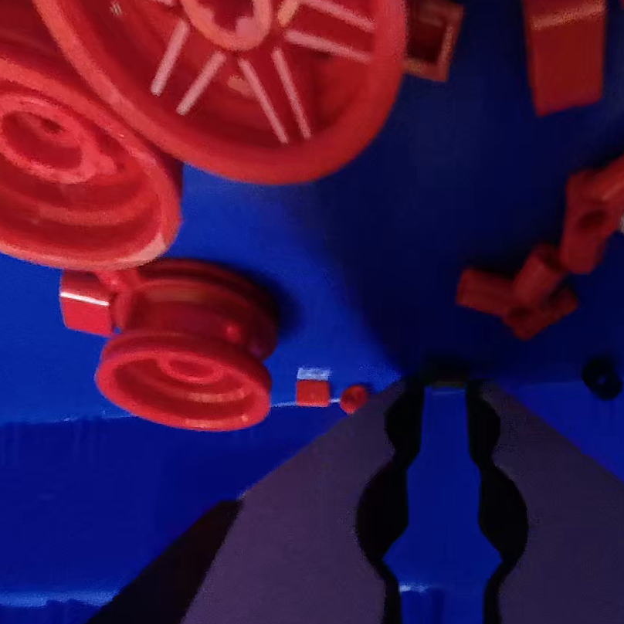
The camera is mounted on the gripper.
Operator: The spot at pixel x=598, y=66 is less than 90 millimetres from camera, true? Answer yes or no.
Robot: yes
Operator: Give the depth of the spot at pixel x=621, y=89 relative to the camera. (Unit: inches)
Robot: 3.3 inches or so.
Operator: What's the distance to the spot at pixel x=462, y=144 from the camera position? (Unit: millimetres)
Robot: Roughly 95 millimetres from the viewpoint.
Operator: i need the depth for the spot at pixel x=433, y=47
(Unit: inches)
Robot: I'd say 3.2 inches.
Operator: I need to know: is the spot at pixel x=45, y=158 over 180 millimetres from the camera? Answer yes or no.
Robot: no
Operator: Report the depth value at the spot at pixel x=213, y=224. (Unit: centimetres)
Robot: The depth is 11.6 centimetres.
